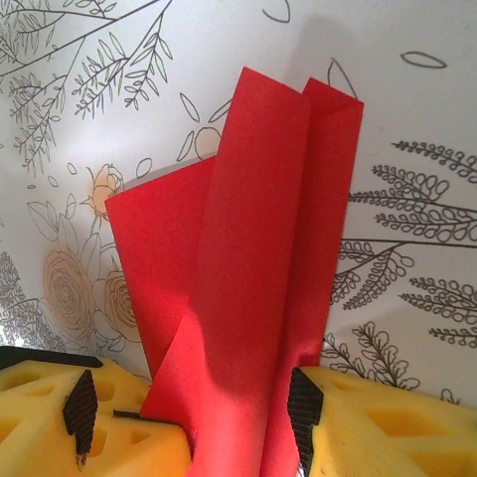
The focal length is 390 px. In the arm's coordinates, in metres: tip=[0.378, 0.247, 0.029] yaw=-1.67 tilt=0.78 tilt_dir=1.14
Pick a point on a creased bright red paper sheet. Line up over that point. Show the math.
Creased bright red paper sheet: at (210, 277)
Where the gripper would land: (213, 374)
Gap right in the picture ≈ -0.001 m
Gap up in the picture ≈ 0.025 m
Picture right, in the arm's axes = (cos(yaw), sin(yaw)) = (cos(-1.67), sin(-1.67)) = (-0.099, -0.995)
Picture up, in the arm's axes = (-sin(yaw), cos(yaw)) = (0.995, -0.099)
Move = gap right * picture right + gap up * picture up = -0.001 * (-0.099, -0.995) + 0.025 * (0.995, -0.099) = (0.025, -0.001) m
Goal = tip + move = (0.378, 0.247) + (0.025, -0.001) = (0.403, 0.246) m
Length of the move = sqrt(0.025^2 + (-0.001)^2) = 0.025 m
Lined up before the move (within 0.02 m)? 0.025 >= 0.02, so no
